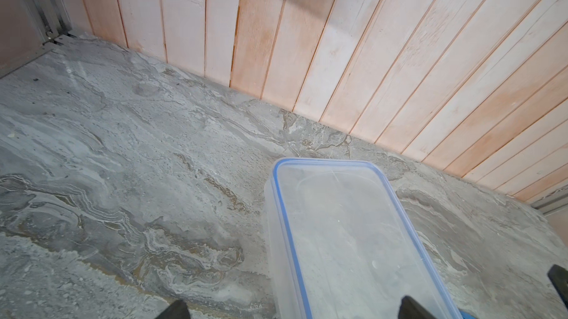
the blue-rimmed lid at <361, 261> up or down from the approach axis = down
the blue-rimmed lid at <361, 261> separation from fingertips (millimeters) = 217
